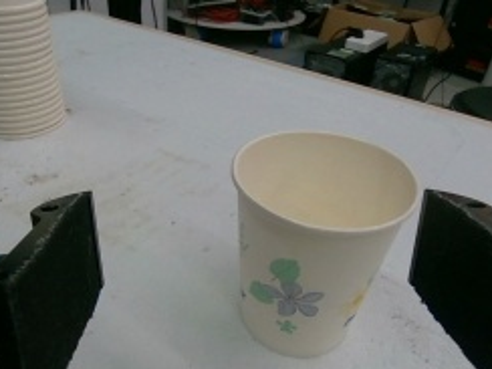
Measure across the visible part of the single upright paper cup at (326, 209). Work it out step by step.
Physical span ≈ 9.3 cm
Edges: (322, 134), (335, 346)
Apparent span = sqrt((335 - 322)^2 + (346 - 134)^2) = 212 px
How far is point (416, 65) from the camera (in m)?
1.570
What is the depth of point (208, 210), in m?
0.280
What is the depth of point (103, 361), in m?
0.190
